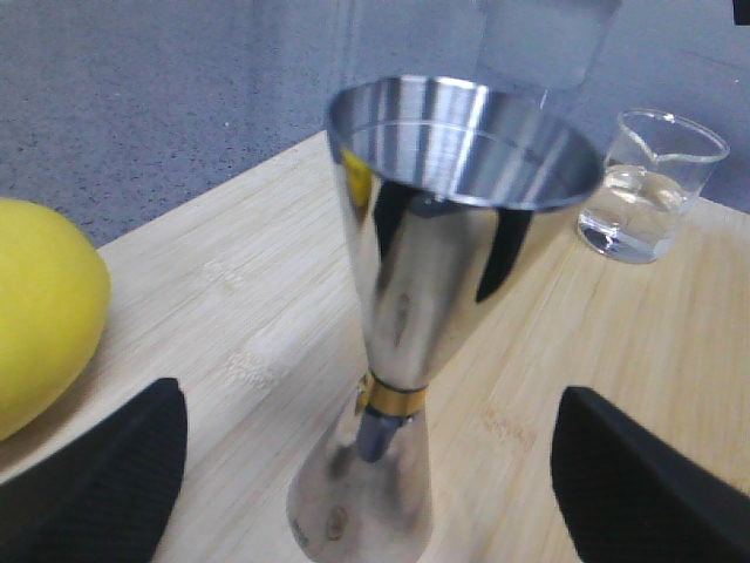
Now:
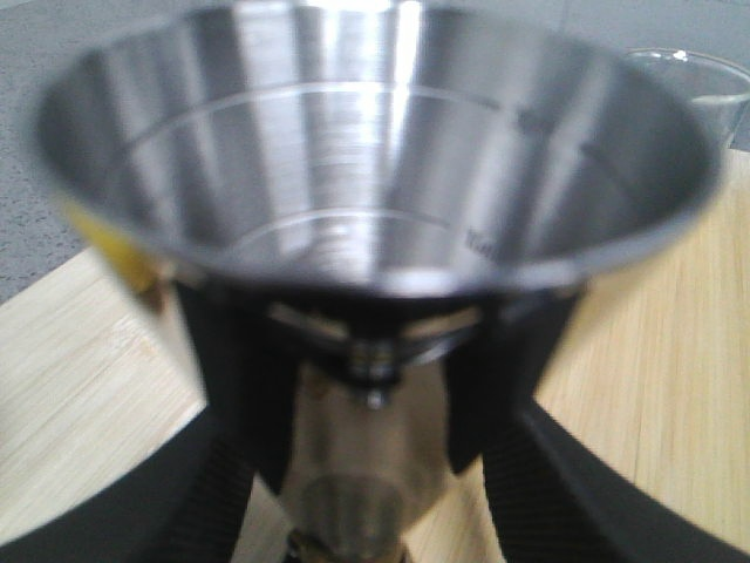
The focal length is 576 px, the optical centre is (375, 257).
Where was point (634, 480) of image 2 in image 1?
hidden
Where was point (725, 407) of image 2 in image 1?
[659, 391]
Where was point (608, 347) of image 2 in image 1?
[577, 338]
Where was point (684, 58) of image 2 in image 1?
[672, 120]
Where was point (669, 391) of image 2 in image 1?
[618, 374]
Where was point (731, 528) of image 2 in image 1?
hidden
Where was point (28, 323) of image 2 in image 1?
[135, 257]
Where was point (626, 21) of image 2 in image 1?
[643, 76]
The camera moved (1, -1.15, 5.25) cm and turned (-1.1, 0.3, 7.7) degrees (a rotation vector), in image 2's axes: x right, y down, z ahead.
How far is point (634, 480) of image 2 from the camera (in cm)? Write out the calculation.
In image 1: hidden, so can't triangulate
Depth: about 14.8 cm
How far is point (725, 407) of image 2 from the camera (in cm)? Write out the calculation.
In image 1: (659, 391)
Lens distortion: small
With the camera's turn undone = (659, 391) rotated by (1.1, -0.3, -7.7) degrees = (669, 340)
Shift in y = 340 - 407 = -67 px
Pixels from centre = 340 - 257 = 83 px
Depth = (focal length * move down - pixels from centre * move ahead) / shift = (576 * (-1.15) - 83 * 5.25) / (-67) = (-662.4 - 435.75) / (-67) = -1098.15 / (-67) = 16.4 cm
